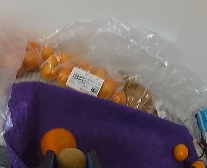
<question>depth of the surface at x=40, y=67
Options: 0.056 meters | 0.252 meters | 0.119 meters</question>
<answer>0.252 meters</answer>
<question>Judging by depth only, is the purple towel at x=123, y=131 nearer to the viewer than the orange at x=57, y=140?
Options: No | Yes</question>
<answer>No</answer>
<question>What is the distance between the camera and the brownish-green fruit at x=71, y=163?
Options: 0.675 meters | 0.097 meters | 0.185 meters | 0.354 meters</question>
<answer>0.097 meters</answer>
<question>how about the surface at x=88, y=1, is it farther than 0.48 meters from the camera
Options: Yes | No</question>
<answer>No</answer>
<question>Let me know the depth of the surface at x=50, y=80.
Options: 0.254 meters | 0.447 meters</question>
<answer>0.254 meters</answer>
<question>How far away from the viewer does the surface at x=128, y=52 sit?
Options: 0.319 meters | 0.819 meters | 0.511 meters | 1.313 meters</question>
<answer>0.319 meters</answer>
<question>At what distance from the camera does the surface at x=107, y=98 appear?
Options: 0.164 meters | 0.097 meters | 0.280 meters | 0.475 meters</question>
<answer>0.280 meters</answer>
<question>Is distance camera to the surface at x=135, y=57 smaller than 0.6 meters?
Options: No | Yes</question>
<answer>Yes</answer>
